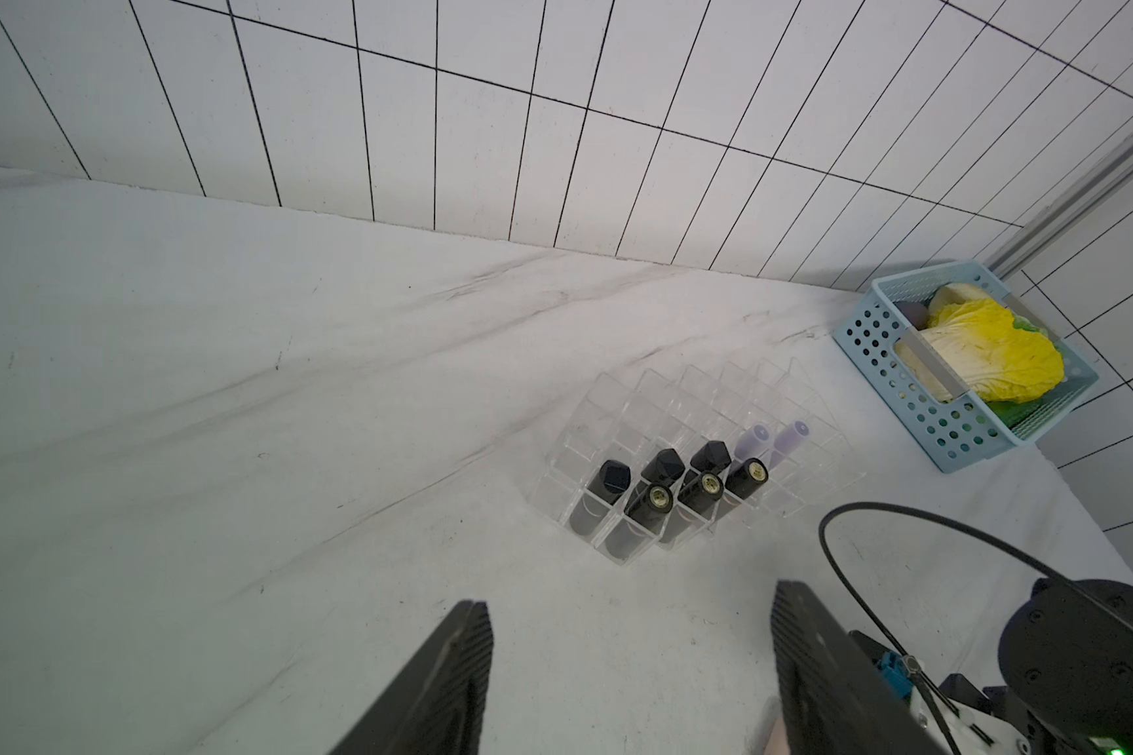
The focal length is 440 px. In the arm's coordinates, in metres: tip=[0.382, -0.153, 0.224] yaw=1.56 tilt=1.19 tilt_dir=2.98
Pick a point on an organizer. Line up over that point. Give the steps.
Organizer: at (757, 409)
Going straight down, the gripper lands at: (483, 702)
Error right in the picture ≈ 0.228 m
Error up in the picture ≈ 0.226 m
Picture right, in the arm's axes = (cos(yaw), sin(yaw)) = (cos(1.56), sin(1.56)) = (0.011, 1.000)
Picture up, in the arm's axes = (-sin(yaw), cos(yaw)) = (-1.000, 0.011)
Move = error right * picture right + error up * picture up = 0.228 * (0.011, 1.000) + 0.226 * (-1.000, 0.011) = (-0.223, 0.230) m
Target = tip + move = (0.382, -0.153) + (-0.223, 0.230) = (0.159, 0.077) m
Length of the move = sqrt((-0.223)^2 + 0.230^2) = 0.320 m
Lined up already (within 0.02 m)? 0.320 >= 0.02, so no
